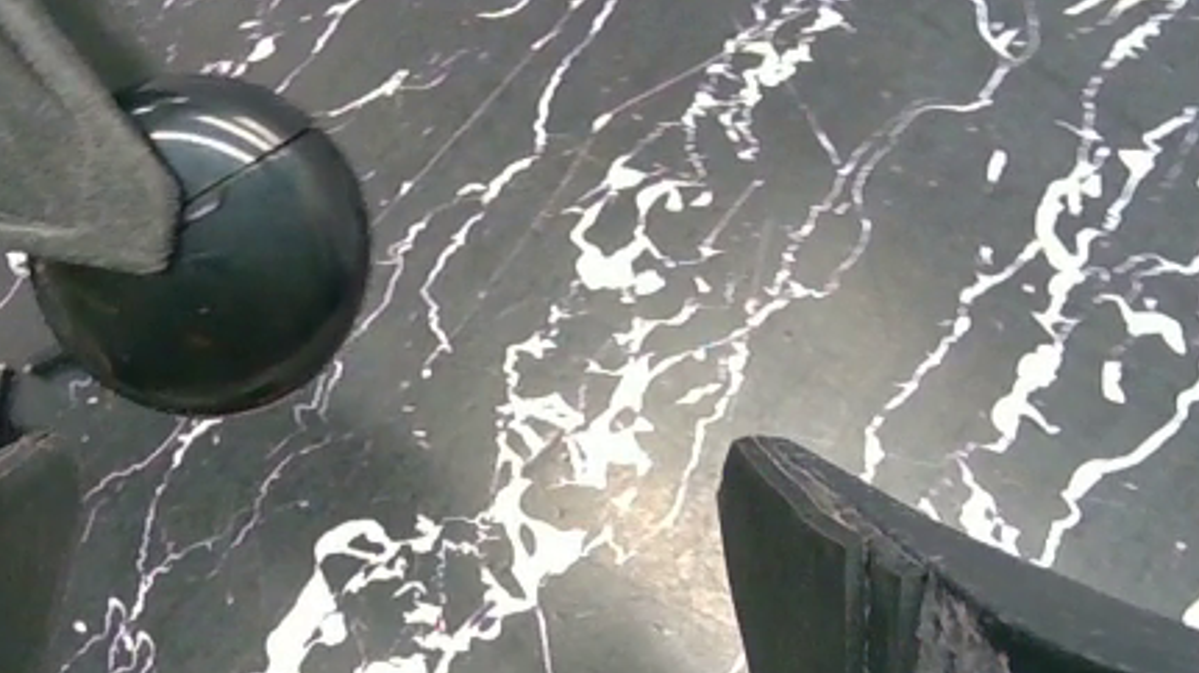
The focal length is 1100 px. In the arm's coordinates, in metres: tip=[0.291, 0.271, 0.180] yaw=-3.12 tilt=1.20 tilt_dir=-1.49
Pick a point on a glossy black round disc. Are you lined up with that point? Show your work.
Glossy black round disc: at (254, 304)
Going straight down, the gripper lands at: (500, 571)
Offset right in the picture ≈ -0.019 m
Offset up in the picture ≈ 0.019 m
Picture right, in the arm's axes = (cos(yaw), sin(yaw)) = (cos(-3.12), sin(-3.12)) = (-1.000, -0.022)
Picture up, in the arm's axes = (-sin(yaw), cos(yaw)) = (0.022, -1.000)
Move = offset right * picture right + offset up * picture up = -0.019 * (-1.000, -0.022) + 0.019 * (0.022, -1.000) = (0.019, -0.019) m
New position = tip + move = (0.291, 0.271) + (0.019, -0.019) = (0.310, 0.252) m
Distance to move = sqrt(0.019^2 + (-0.019)^2) = 0.027 m
Lined up (within 0.02 m)? 0.027 >= 0.02, so no
